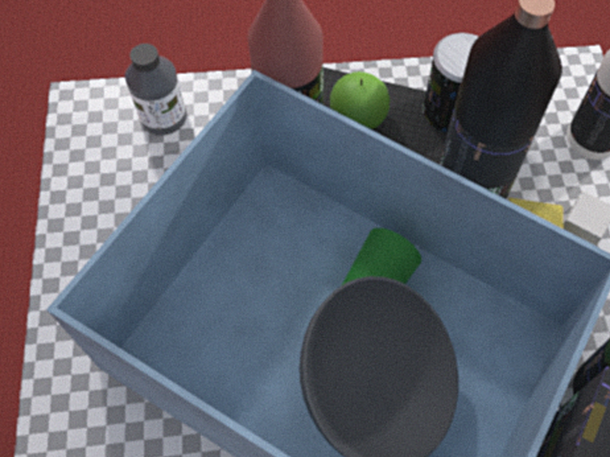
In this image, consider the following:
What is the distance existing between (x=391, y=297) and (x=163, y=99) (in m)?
0.351

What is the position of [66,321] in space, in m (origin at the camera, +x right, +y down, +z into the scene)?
(-0.195, 0.076, 0.632)

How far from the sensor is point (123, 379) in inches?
29.29

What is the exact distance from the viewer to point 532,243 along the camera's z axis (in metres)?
0.698

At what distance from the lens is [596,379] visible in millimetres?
581

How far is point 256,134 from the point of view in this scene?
824 mm

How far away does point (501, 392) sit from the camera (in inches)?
30.02

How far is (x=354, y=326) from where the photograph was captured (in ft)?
2.428

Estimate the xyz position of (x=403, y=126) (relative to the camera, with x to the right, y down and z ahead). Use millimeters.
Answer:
(124, -128, 918)

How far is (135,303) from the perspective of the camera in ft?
2.527

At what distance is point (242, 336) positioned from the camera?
31.39 inches

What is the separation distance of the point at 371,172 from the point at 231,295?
20.4 centimetres

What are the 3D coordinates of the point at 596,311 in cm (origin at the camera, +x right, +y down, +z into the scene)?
(25.1, 7.2, 62.4)

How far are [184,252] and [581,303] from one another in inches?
16.52

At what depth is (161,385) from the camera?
0.613 meters
